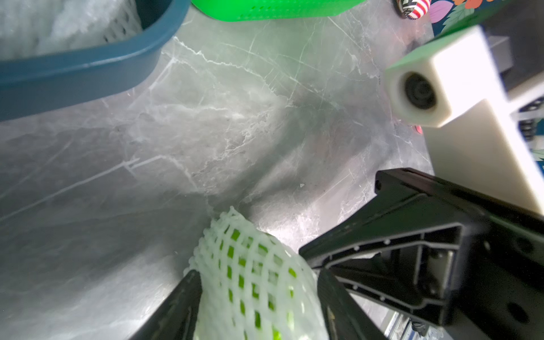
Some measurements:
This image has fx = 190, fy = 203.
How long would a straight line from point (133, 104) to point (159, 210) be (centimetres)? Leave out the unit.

6.8

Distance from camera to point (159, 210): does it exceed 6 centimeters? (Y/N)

Y

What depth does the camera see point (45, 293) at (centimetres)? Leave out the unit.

10.2

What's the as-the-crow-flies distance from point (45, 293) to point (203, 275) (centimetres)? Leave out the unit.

8.8

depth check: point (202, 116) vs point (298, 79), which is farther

point (298, 79)

